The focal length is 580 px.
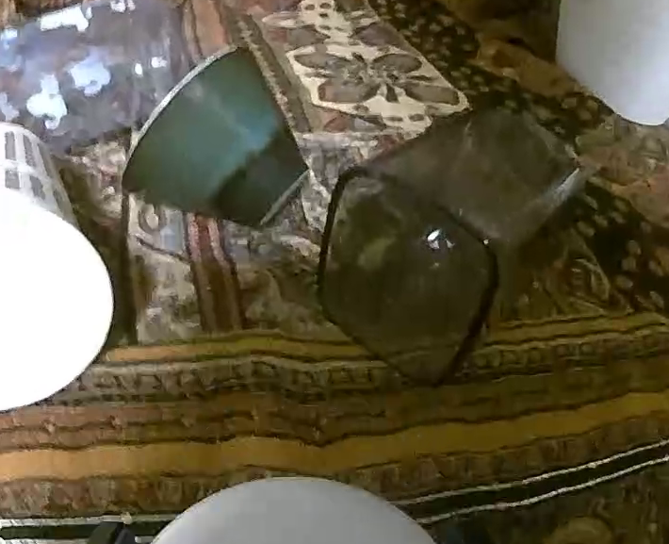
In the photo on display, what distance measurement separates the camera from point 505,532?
6.06 inches

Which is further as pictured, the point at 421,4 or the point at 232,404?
the point at 421,4

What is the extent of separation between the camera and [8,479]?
0.480ft

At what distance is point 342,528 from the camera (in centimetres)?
8.8

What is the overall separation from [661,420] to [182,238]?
196 mm

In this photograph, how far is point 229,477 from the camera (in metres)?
0.16

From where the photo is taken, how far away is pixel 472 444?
0.573 ft

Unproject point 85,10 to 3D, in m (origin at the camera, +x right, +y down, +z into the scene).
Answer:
(-0.110, -0.126, 0.231)

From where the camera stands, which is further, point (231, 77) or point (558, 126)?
point (558, 126)

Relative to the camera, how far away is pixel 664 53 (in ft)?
1.08

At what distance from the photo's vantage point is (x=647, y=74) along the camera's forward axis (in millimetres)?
343

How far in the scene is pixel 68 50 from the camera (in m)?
0.23

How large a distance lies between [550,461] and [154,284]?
152 mm

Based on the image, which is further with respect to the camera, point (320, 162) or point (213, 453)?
point (320, 162)

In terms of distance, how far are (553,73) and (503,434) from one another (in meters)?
0.31

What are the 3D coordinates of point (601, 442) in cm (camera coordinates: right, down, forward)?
(9.2, 5.5, 17.7)

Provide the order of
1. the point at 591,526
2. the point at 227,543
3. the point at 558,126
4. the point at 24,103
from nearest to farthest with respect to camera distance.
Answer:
the point at 227,543, the point at 591,526, the point at 24,103, the point at 558,126

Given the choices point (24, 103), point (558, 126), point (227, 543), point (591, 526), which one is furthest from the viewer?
point (558, 126)

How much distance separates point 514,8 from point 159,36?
334 mm

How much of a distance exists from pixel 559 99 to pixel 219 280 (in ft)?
0.89

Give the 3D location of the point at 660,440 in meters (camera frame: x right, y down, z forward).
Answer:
(0.119, 0.055, 0.178)

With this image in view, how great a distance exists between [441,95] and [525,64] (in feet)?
0.35

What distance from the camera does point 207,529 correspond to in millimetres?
86
